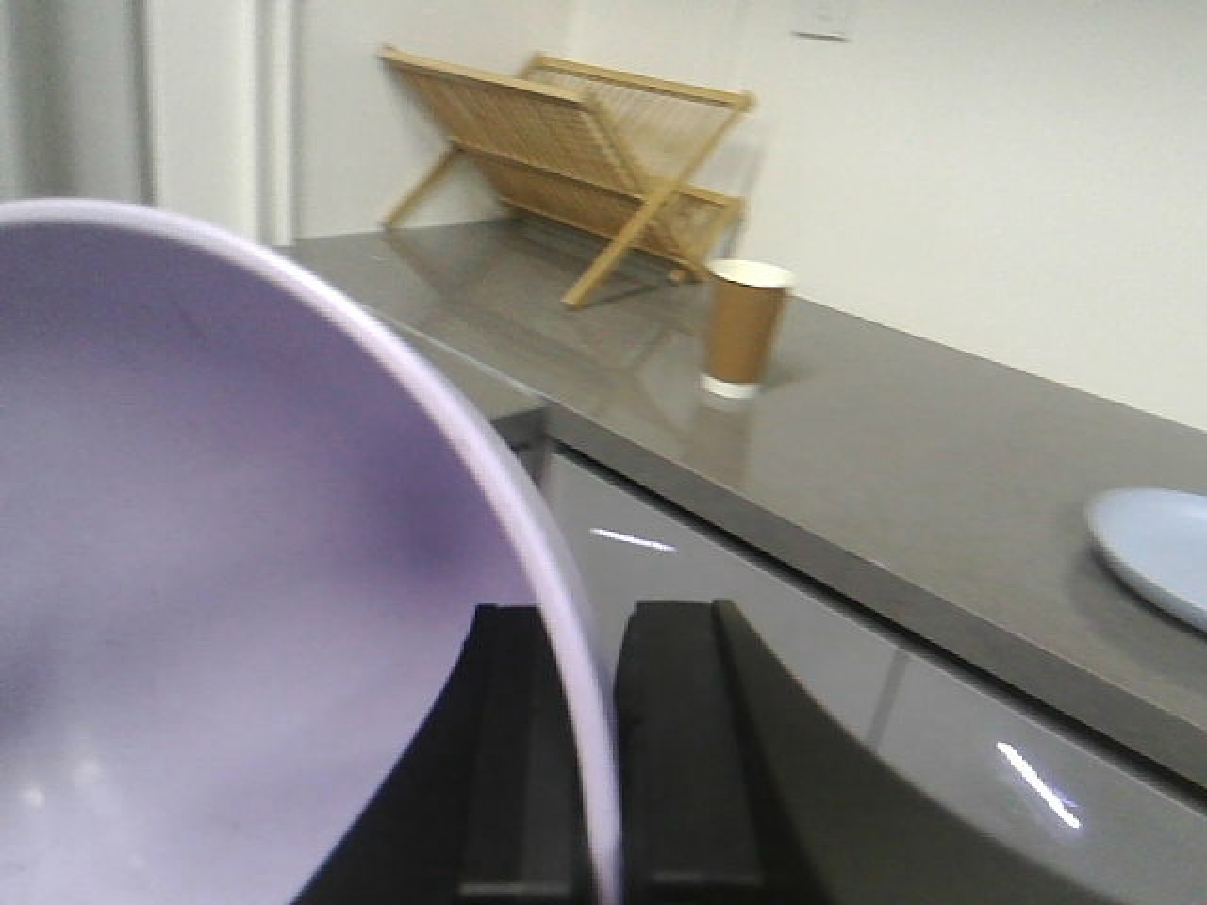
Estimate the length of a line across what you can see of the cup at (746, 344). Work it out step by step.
Actual span ~ 15.2 cm
Edge pixels: (744, 397), (751, 260)
Span in pixels = sqrt((751 - 744)**2 + (397 - 260)**2) = 137 px
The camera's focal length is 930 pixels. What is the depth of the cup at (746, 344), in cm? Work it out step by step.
Distance from the camera = focal length * actual span / span in pixels = 930 * 15.2 / 137 = 103.2 cm
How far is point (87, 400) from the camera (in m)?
0.145
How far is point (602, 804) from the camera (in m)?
0.085
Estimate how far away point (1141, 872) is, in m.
0.653
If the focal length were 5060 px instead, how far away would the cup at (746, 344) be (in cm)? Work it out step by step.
Distance from the camera = focal length * actual span / span in pixels = 5060 * 15.2 / 137 = 561.4 cm
